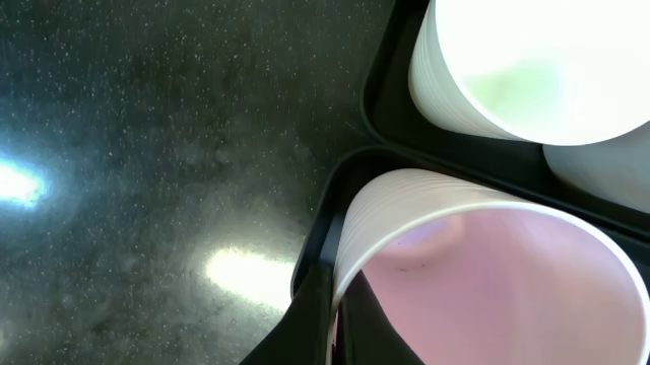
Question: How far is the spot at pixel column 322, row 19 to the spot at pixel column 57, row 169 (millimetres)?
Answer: 174 mm

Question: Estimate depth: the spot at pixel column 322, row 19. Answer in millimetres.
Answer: 182 mm

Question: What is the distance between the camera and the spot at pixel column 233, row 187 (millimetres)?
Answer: 185 mm

